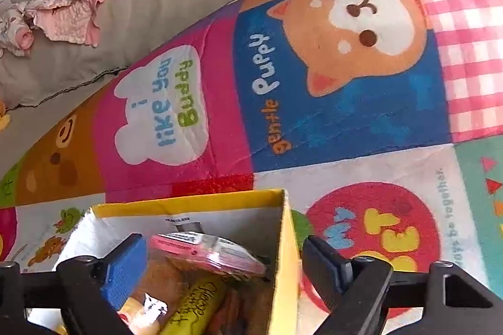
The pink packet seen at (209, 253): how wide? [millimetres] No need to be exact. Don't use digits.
Twenty-three millimetres
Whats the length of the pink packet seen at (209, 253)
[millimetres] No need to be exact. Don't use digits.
Seventy-five millimetres
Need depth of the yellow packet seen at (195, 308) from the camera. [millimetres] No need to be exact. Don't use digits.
Two hundred fifteen millimetres
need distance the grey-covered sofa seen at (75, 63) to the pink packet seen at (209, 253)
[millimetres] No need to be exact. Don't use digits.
One thousand one hundred forty-one millimetres
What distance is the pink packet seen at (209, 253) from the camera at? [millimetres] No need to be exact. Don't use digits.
Two hundred fourteen millimetres
